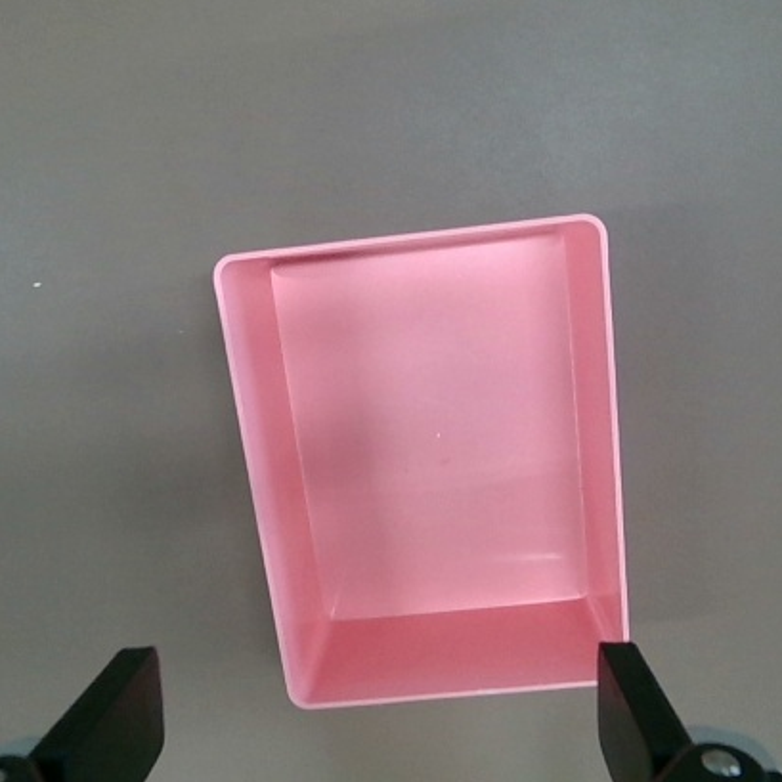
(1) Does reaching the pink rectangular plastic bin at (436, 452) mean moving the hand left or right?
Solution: right
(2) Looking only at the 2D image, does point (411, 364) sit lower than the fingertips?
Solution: no
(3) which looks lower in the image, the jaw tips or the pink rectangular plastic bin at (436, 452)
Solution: the jaw tips
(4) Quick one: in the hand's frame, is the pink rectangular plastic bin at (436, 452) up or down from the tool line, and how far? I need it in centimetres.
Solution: down 3.9
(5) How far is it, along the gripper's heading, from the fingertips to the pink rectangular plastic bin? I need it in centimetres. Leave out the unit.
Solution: 41.4
